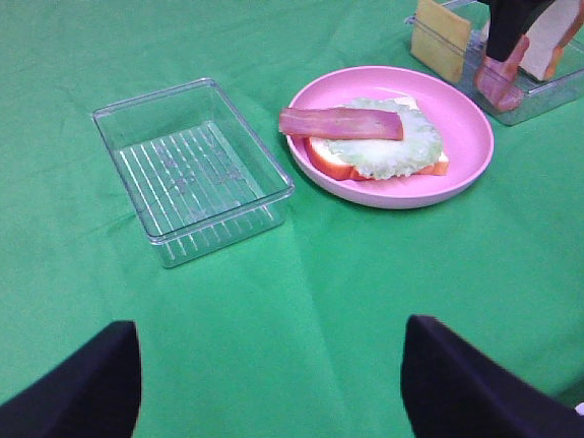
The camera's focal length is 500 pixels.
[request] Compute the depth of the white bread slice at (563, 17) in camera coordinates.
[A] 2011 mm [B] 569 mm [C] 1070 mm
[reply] [B] 569 mm
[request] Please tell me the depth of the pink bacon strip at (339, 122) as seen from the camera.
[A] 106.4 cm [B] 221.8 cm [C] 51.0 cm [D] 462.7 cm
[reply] [C] 51.0 cm
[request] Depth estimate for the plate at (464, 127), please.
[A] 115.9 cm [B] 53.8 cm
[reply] [B] 53.8 cm
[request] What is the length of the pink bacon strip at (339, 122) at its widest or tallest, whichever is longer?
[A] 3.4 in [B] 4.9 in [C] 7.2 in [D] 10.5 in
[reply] [B] 4.9 in
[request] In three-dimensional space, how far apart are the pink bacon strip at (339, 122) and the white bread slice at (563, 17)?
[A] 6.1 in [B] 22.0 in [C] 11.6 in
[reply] [C] 11.6 in
